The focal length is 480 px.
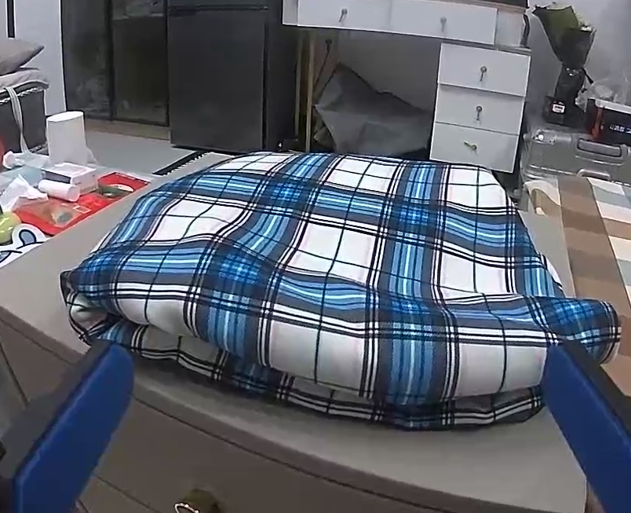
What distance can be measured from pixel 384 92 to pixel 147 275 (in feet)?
6.058

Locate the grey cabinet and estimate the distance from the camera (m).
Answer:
[337, 468], 0.158 m

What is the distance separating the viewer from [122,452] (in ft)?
0.737

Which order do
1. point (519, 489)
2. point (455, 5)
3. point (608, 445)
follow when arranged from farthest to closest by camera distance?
point (455, 5) > point (519, 489) > point (608, 445)

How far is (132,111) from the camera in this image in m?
1.925

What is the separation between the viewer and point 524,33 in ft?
4.633

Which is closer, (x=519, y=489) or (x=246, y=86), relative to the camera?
(x=519, y=489)

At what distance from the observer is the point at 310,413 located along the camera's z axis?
17.5 cm

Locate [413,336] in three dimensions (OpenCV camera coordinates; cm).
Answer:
(3.2, 2.6, 15.4)

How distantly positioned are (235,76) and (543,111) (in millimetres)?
1094

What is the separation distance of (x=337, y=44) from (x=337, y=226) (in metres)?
1.823

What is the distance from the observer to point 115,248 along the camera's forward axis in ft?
0.619

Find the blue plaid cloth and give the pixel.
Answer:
(337,272)

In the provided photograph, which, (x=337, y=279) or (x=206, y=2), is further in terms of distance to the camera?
(x=206, y=2)

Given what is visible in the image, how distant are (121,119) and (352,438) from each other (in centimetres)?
209.6

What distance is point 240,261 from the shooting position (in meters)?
0.175

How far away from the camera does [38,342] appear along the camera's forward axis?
0.700ft

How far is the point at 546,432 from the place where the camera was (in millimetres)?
165

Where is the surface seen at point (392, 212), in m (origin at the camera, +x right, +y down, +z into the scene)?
(0.037, -0.021, 0.231)
